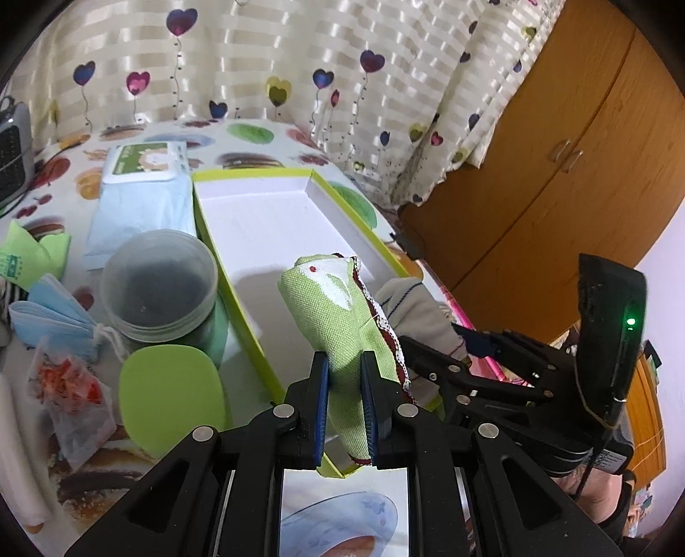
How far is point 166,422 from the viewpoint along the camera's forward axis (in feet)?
0.25

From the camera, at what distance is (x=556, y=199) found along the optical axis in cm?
59.0

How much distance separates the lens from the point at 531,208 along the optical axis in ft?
2.19

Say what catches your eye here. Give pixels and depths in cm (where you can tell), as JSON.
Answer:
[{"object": "flat green lid", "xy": [171, 399], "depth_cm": 8.3}, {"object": "pale blue tissue pack", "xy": [141, 202], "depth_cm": 13.7}, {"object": "wooden wardrobe", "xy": [557, 181]}, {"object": "clear round tub", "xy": [159, 286]}]

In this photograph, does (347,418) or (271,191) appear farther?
(271,191)

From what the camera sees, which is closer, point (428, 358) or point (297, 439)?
point (297, 439)

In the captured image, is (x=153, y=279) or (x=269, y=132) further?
(x=269, y=132)

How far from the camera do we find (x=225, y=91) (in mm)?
382

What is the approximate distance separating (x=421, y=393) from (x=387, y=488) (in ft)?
0.25

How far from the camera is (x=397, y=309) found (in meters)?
0.19

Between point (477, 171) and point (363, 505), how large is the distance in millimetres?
977

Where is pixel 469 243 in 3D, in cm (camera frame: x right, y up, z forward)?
(47.0, 17.5, 87.9)

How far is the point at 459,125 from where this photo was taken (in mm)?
656

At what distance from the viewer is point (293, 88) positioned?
0.44 m

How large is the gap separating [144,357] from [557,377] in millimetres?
226

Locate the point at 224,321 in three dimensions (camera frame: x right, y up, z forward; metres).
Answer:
(-0.084, -0.022, 0.176)

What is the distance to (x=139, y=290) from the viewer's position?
105 millimetres

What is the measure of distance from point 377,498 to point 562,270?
2.835 ft
